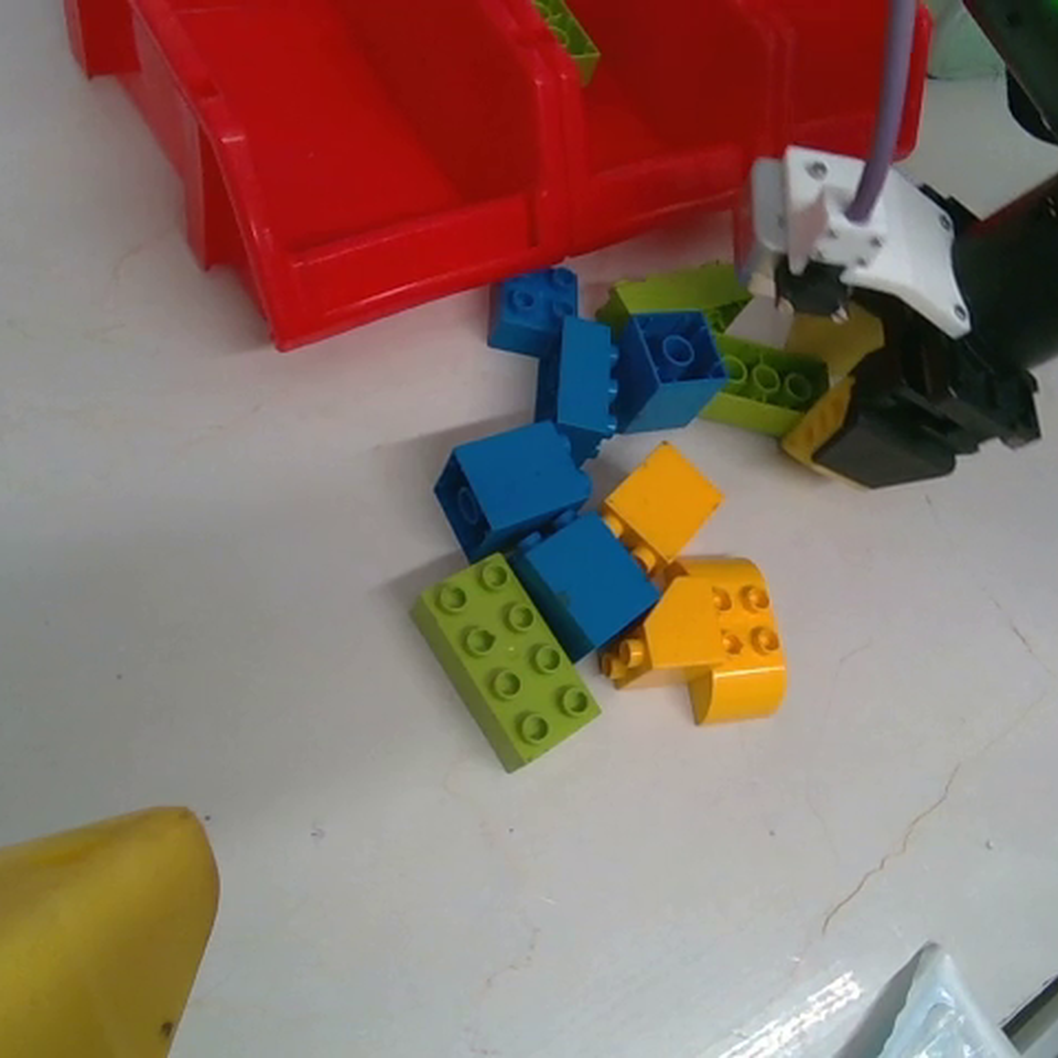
Setting something down next to the green brick at x=492, y=644 but not between the green lego at x=772, y=386 and the green brick at x=492, y=644, which side of the green brick at x=492, y=644 should it go, left or right?
(A) left
(B) right

A

If the two objects switched spots, which would shift left in the camera's view, the blue brick at x=508, y=483 or the green lego at x=772, y=386?
(A) the green lego
(B) the blue brick

A

